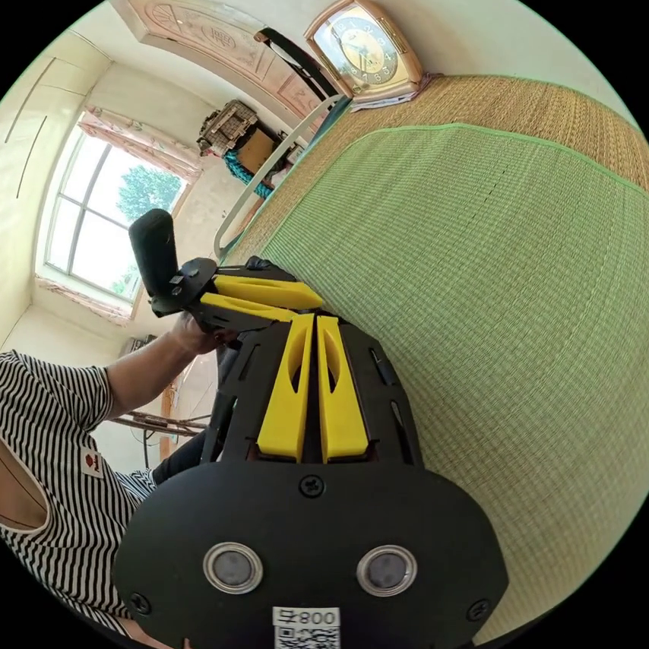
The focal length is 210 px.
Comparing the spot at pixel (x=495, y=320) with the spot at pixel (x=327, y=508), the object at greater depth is the spot at pixel (x=495, y=320).
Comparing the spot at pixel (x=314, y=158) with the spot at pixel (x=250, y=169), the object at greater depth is the spot at pixel (x=250, y=169).
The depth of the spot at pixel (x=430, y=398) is 18 cm.
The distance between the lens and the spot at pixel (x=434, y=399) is 18 cm.
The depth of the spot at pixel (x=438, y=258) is 22 cm.
